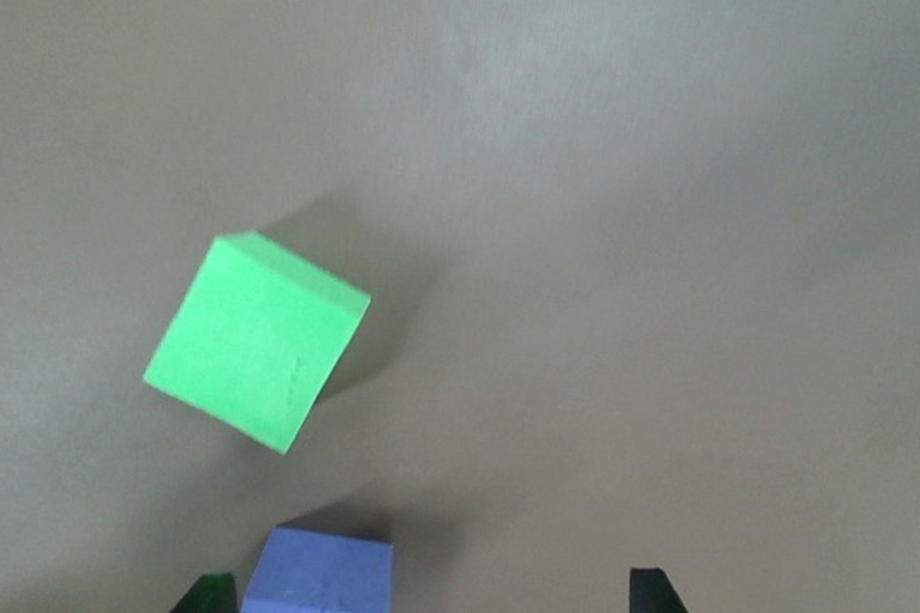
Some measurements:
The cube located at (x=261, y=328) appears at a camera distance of 24.5 centimeters.
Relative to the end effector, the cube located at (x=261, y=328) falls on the left.
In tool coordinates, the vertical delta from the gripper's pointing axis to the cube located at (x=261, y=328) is 5.5 centimeters up.
